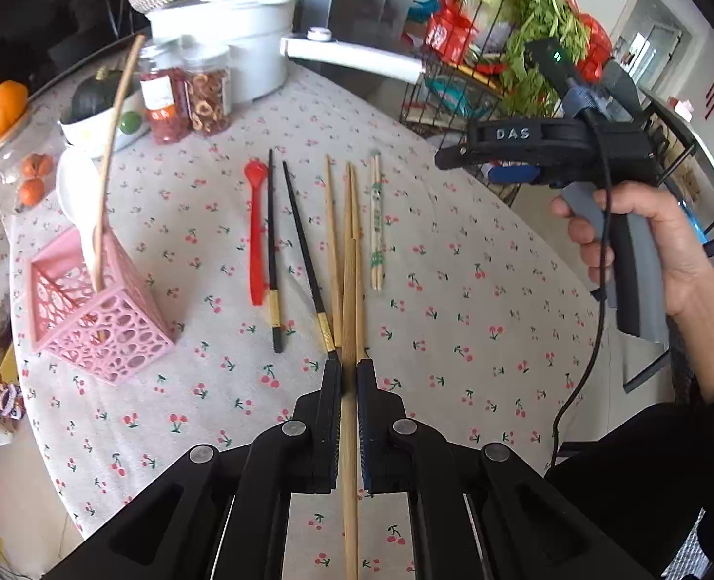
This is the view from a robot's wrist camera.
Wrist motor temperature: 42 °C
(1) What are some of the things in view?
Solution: Chopsticks, red spoon, pink holder, jars, patterned tablecloth
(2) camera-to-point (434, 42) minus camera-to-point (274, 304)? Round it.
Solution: 0.14 m
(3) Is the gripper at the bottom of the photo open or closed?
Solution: The gripper is closed around a wooden chopstick.
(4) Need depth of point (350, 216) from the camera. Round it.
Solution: 0.29 m
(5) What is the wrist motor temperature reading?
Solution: The wrist motor temperature is 42 °C.
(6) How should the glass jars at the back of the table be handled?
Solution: Grip them firmly but gently around the sides and keep them upright, since glass can break if dropped.
